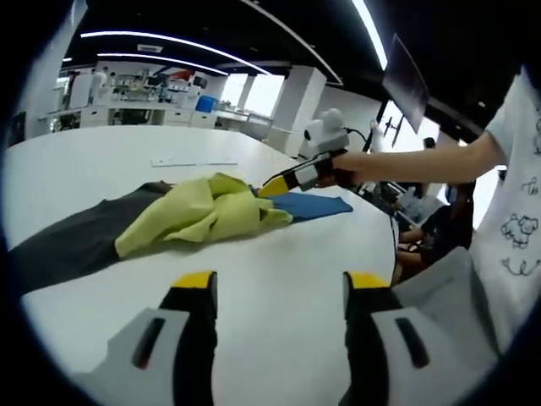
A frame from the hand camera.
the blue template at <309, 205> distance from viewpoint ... 490 mm
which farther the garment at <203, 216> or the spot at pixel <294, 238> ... the spot at pixel <294, 238>
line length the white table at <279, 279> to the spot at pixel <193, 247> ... 128 mm
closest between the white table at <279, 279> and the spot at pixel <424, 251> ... the white table at <279, 279>
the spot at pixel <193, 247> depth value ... 222 mm
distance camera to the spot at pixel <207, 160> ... 536 mm
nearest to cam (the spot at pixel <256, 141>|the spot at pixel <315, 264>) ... the spot at pixel <315, 264>
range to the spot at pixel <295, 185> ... 314 mm
